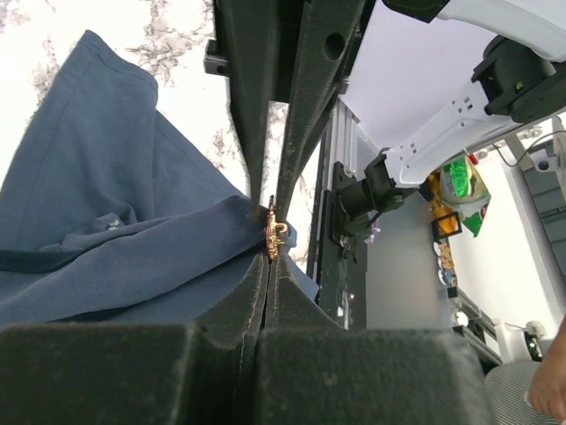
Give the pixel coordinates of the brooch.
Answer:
[275, 239]

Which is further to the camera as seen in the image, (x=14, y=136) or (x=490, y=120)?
(x=490, y=120)

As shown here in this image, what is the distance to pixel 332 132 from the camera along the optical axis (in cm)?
78.1

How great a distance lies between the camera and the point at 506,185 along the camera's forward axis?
2552 mm

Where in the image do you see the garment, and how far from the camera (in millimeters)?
(104, 177), 347 millimeters

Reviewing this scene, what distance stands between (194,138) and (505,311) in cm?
231.3

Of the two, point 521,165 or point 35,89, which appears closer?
point 35,89

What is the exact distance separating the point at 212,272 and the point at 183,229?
0.027m

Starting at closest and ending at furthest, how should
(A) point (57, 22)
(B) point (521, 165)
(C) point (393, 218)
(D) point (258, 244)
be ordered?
(D) point (258, 244), (A) point (57, 22), (C) point (393, 218), (B) point (521, 165)

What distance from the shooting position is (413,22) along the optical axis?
696 mm

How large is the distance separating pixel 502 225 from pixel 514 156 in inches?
70.05

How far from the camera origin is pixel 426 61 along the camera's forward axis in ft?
2.472

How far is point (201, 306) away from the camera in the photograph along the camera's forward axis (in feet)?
0.600

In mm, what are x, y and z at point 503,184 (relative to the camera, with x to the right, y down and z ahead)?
(1625, -204, 2574)

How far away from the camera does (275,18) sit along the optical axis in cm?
13.2

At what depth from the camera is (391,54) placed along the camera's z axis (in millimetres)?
757

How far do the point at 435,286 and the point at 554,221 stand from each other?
1.893 metres

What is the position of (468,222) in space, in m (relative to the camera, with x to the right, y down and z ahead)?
(0.546, 0.031, 1.027)

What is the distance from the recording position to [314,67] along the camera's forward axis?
0.449 ft
